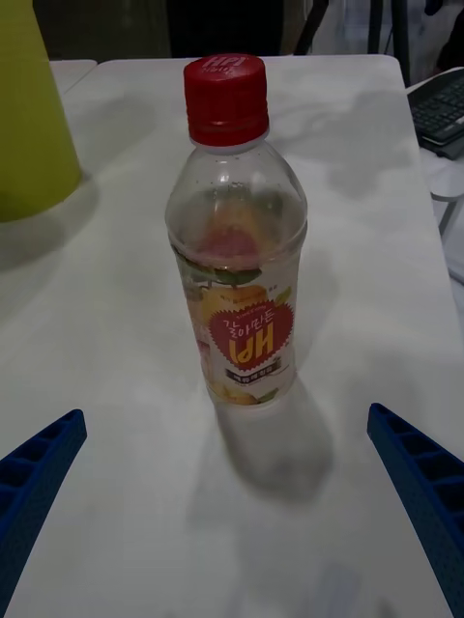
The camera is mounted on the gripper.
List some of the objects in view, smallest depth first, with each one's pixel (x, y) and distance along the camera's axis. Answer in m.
1. plastic bottle: [236, 210], 0.154 m
2. yellow-green container: [40, 166], 0.425 m
3. black keyboard: [437, 105], 0.851 m

